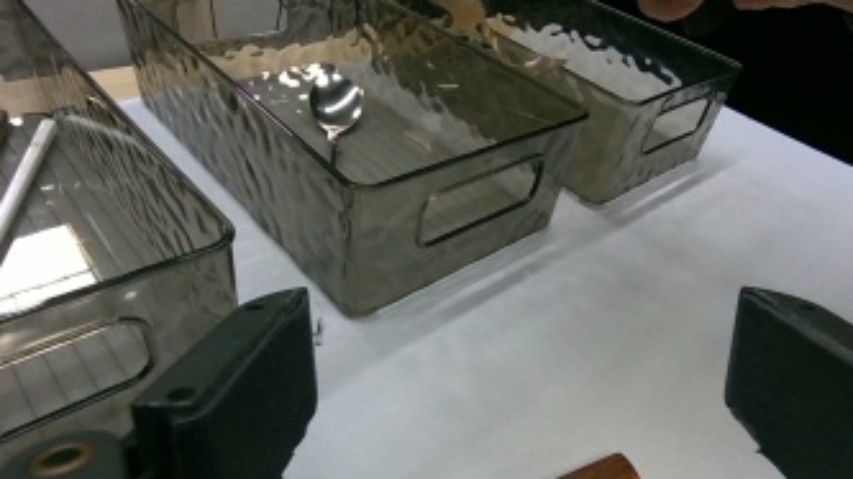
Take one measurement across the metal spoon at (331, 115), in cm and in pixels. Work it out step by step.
Physical span ≈ 3.1 cm
Opposite edges: (313, 115), (359, 115)
Span in the image = 359 - 313 = 46 px
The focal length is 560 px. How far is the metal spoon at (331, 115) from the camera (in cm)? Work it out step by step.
Distance = focal length * physical span / span in the image = 560 * 3.1 / 46 = 37.7 cm
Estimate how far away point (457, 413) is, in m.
0.236
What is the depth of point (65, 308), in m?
0.151
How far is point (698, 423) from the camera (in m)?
0.253
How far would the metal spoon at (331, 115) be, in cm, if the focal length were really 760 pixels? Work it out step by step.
Distance = focal length * physical span / span in the image = 760 * 3.1 / 46 = 51.2 cm
